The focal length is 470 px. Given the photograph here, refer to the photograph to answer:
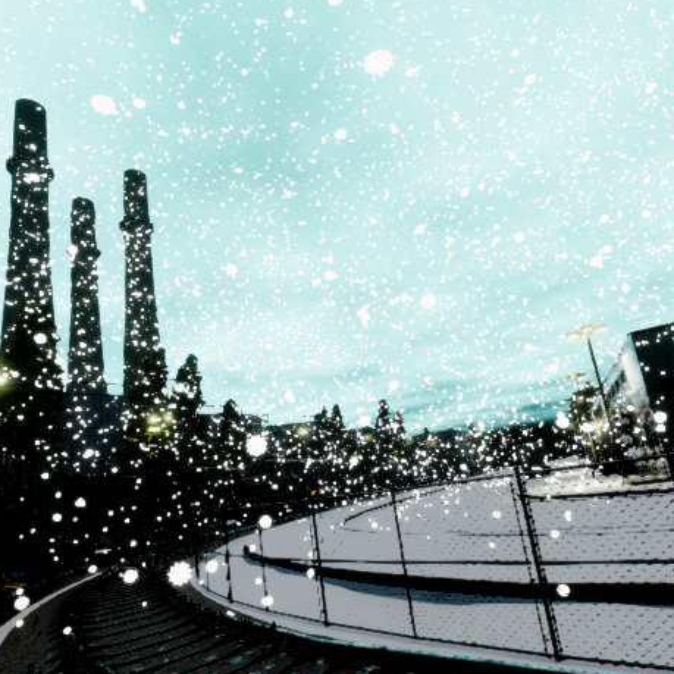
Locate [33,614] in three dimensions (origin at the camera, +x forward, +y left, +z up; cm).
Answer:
(1243, 840, -777)

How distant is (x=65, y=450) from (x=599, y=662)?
44.0 meters

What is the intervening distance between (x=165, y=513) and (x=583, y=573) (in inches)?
1117

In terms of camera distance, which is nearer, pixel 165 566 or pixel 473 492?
pixel 165 566

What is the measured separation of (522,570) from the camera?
8.74m

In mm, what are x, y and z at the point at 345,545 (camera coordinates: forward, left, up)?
(16395, -325, -7712)

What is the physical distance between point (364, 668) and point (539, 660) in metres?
2.02

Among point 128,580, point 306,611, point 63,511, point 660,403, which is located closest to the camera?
point 128,580

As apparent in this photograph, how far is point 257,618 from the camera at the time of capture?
8.64 metres

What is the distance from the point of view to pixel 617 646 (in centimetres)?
508

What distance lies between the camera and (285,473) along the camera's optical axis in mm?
39094

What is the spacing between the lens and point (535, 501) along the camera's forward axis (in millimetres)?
25765

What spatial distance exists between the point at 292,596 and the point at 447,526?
1183 centimetres

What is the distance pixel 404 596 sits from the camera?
9.92 metres

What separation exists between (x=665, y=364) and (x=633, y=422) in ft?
30.6

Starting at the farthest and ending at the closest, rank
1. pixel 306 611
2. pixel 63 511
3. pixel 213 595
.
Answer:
pixel 63 511
pixel 213 595
pixel 306 611

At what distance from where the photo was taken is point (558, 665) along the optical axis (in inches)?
189

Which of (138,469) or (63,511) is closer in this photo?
(63,511)

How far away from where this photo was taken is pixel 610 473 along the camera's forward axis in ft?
128

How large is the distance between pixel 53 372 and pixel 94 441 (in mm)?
7210

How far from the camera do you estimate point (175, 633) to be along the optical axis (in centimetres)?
805

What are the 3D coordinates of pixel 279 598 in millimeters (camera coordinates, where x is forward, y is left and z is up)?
(10146, 1298, -6011)

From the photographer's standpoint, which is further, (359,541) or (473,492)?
(473,492)
